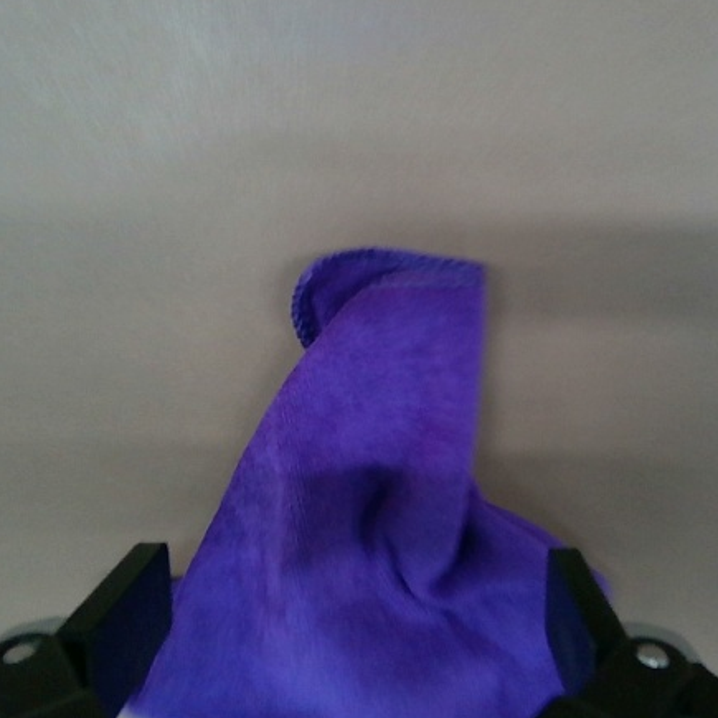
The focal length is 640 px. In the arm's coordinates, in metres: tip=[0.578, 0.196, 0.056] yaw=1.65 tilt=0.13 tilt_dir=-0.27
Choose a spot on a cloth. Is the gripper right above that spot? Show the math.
Cloth: at (357, 588)
Spot straight below the gripper: (374, 501)
Gap right in the image ~ -0.005 m
Gap up in the image ~ -0.029 m
Image right, in the arm's axes = (cos(yaw), sin(yaw)) = (cos(1.65), sin(1.65)) = (-0.079, 0.997)
Image up, in the arm's axes = (-sin(yaw), cos(yaw)) = (-0.997, -0.079)
Move = gap right * image right + gap up * image up = -0.005 * (-0.079, 0.997) + (-0.029) * (-0.997, -0.079) = (0.029, -0.003) m
Target = tip + move = (0.578, 0.196) + (0.029, -0.003) = (0.607, 0.193) m
Distance to move = sqrt(0.029**2 + (-0.003)**2) = 0.029 m
Lined up (within 0.02 m)? 0.029 >= 0.02, so no
